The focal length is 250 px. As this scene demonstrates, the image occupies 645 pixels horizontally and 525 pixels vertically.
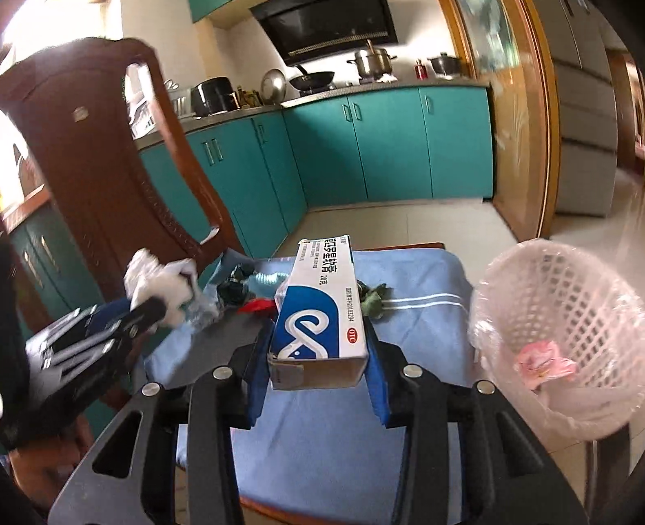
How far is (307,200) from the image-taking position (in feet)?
5.437

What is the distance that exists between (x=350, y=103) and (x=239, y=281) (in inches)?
50.63

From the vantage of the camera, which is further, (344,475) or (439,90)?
(439,90)

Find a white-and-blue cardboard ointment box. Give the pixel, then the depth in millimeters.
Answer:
(318, 318), 115 millimeters

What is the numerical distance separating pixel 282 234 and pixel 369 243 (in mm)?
474

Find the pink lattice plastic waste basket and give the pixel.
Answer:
(568,306)

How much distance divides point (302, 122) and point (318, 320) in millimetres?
1515

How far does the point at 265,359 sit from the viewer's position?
3.70 inches

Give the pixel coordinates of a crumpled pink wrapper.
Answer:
(544, 361)

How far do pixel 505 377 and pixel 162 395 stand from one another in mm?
220

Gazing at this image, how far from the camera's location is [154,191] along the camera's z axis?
0.322 meters

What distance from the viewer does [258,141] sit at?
1.132 metres

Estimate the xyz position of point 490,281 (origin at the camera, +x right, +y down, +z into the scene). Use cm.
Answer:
(18.8, 2.2, 23.5)

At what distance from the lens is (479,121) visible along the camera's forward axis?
41.60 inches

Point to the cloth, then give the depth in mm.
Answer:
(322,445), 185 mm

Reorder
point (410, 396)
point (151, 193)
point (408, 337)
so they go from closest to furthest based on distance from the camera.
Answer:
point (410, 396) → point (408, 337) → point (151, 193)

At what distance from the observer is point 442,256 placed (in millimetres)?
354

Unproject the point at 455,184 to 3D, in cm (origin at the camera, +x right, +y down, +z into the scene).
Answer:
(81.4, -47.5, 133.0)

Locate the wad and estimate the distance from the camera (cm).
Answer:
(159, 282), 15.7 cm

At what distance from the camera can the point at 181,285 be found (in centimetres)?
16.9

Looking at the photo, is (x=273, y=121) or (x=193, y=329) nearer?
(x=193, y=329)

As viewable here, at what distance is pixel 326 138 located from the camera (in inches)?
54.29

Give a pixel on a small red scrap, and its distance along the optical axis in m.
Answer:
[255,304], 0.343 m
